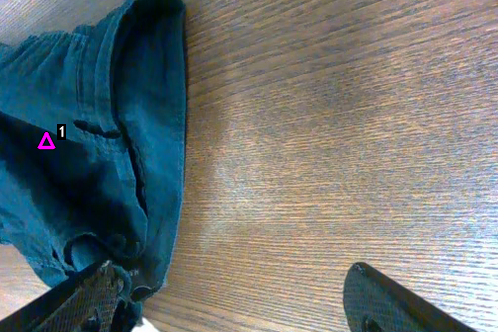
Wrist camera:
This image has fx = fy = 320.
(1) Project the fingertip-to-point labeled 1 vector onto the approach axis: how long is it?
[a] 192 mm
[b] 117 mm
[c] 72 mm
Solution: a
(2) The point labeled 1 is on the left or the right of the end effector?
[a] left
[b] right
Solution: a
